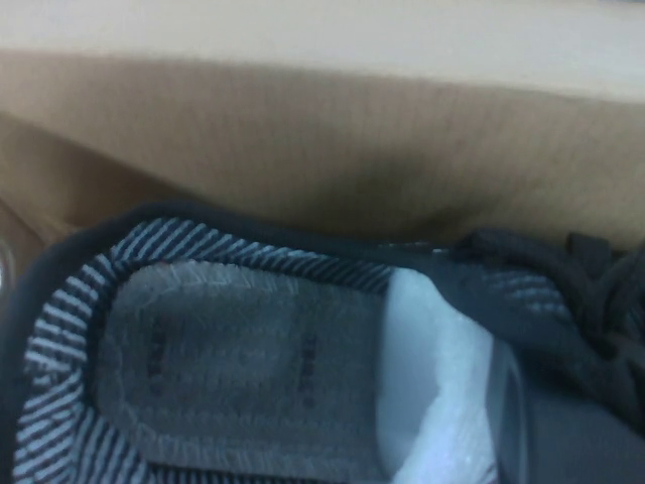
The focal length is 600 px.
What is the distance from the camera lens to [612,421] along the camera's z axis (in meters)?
0.081

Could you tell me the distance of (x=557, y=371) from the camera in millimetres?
94

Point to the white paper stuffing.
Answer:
(432, 373)

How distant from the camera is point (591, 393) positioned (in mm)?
88

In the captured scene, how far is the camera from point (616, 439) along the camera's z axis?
0.250 feet

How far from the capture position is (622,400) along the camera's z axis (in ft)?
0.288

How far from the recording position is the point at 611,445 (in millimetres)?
75

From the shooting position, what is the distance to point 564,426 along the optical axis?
0.262 ft
